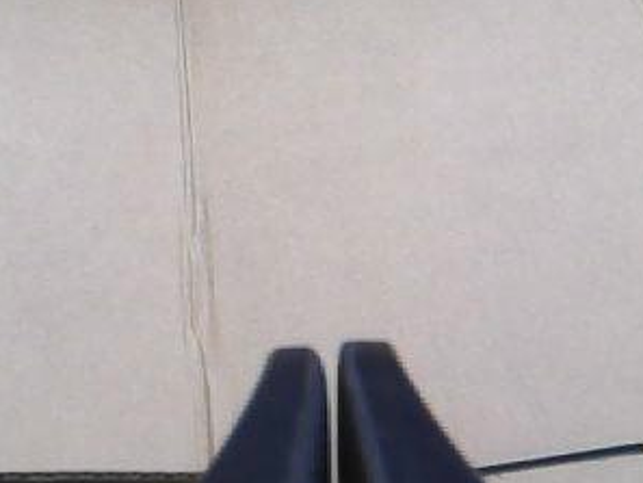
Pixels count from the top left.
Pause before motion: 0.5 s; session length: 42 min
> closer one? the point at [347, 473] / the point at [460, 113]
point at [347, 473]
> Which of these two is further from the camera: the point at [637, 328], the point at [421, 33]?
point at [421, 33]
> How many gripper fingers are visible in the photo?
There are two gripper fingers visible.
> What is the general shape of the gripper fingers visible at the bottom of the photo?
Tapered, with blunt tips
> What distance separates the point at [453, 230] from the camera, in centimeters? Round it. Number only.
34
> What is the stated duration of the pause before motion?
0.5 s
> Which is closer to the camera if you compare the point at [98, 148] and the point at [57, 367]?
point at [57, 367]
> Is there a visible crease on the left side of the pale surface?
Yes, there is.
